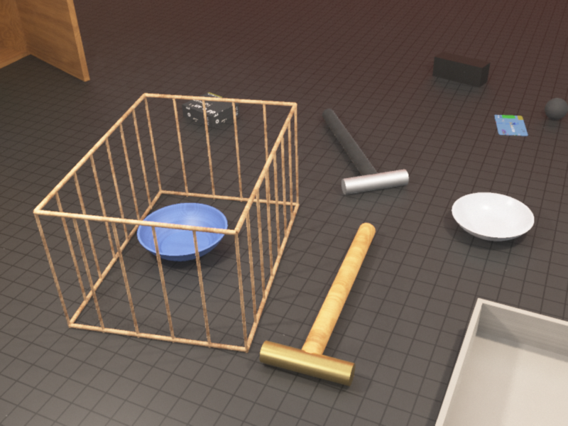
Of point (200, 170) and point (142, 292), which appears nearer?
point (142, 292)

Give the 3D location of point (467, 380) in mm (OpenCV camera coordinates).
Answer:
(212, 193, 740)

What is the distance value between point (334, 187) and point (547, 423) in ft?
1.735

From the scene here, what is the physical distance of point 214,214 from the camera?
990 mm

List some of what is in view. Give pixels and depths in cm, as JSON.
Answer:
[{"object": "hammer", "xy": [361, 162], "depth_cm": 111.6}, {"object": "box", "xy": [213, 111], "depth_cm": 129.8}]

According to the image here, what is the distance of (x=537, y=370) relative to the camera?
749 mm

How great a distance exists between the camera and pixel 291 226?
0.999m

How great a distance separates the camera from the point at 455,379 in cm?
68.2

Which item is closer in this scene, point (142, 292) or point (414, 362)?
point (414, 362)

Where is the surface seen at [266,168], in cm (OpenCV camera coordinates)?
(-2.2, -5.5, 79.5)

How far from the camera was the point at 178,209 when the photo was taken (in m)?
1.004

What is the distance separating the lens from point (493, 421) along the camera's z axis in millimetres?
693

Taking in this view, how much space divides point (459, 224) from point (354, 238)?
16.1cm

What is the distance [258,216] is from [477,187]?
0.469m

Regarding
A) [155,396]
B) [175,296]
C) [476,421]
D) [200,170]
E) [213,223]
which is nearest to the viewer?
[476,421]

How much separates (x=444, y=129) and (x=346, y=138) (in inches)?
8.41

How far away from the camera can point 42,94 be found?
146.4cm

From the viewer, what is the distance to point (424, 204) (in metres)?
1.045
